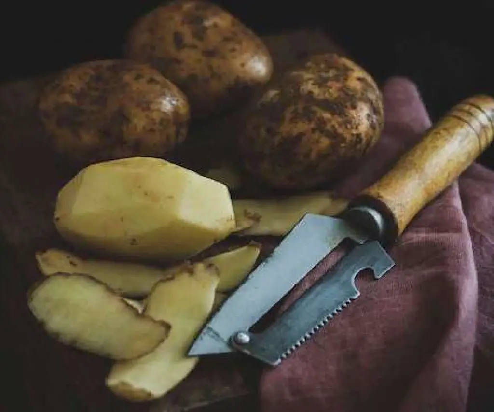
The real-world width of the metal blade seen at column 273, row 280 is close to 19 millimetres.
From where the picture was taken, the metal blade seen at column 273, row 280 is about 712 millimetres away.
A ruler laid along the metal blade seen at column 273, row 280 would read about 98 millimetres.
